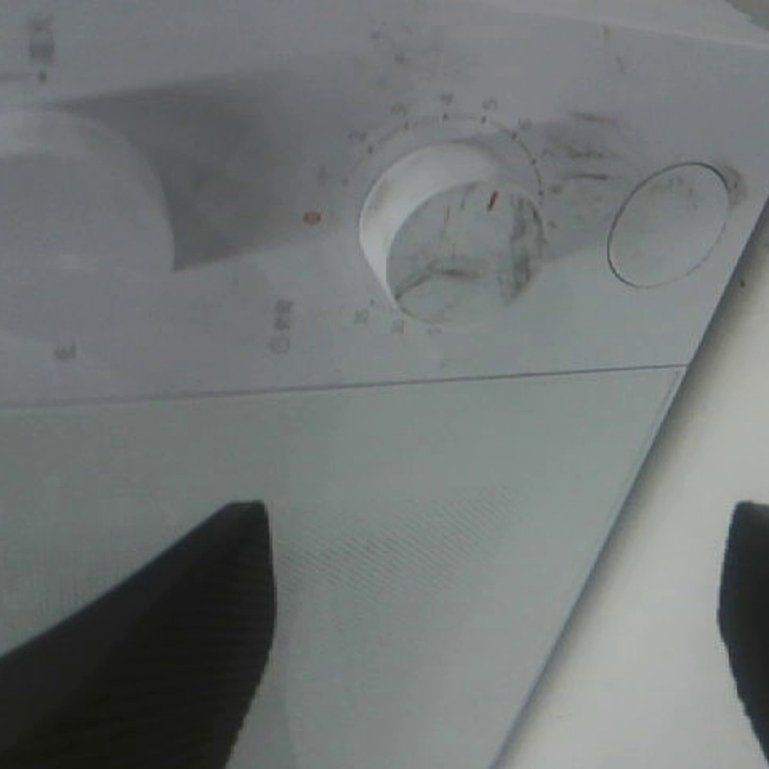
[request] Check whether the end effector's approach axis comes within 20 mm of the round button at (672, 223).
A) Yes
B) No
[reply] B) No
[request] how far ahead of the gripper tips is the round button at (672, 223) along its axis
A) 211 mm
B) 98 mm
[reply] B) 98 mm
